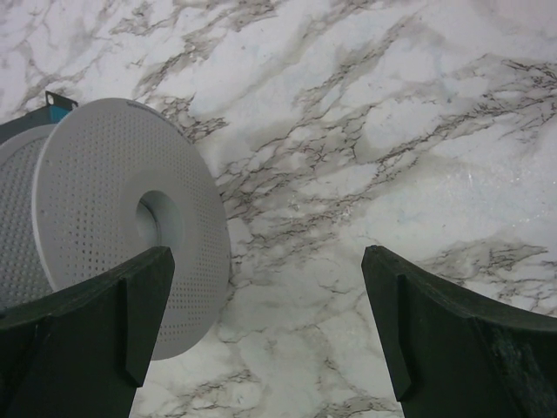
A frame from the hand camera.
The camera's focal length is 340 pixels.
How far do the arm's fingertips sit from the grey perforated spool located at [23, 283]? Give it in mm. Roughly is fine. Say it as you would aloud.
One hundred eighty-two millimetres
